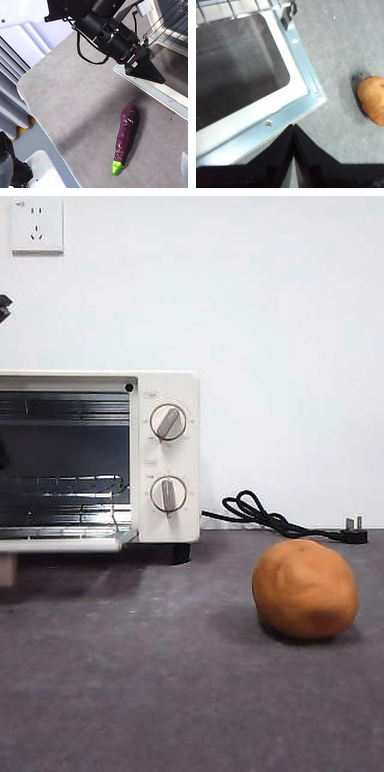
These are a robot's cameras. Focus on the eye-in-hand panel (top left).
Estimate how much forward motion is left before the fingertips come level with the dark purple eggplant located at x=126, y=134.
379 mm.
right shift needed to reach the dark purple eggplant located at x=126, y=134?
Yes.
